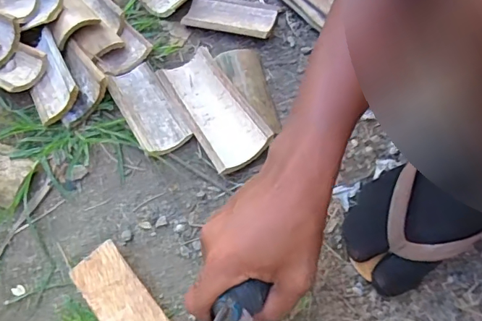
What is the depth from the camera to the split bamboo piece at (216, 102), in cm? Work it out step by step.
Edges: (188, 61), (252, 161)
Physical size parallel to the image plane ~ 14.9 cm
Size in the image = sqrt((252 - 188)**2 + (161 - 61)**2) = 119 px
Focal length ~ 450 px
Depth = focal length * physical size / size in the image = 450 * 14.9 / 119 = 56.3 cm
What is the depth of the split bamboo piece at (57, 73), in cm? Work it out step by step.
Edges: (46, 26), (47, 125)
Physical size parallel to the image plane ~ 12.6 cm
Size in the image = sqrt((47 - 46)**2 + (125 - 26)**2) = 99 px
Depth = focal length * physical size / size in the image = 450 * 12.6 / 99 = 57.3 cm
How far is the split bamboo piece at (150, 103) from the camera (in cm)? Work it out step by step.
Edges: (128, 72), (173, 150)
Physical size parallel to the image plane ~ 11.3 cm
Size in the image = sqrt((173 - 128)**2 + (150 - 72)**2) = 90 px
Depth = focal length * physical size / size in the image = 450 * 11.3 / 90 = 56.5 cm
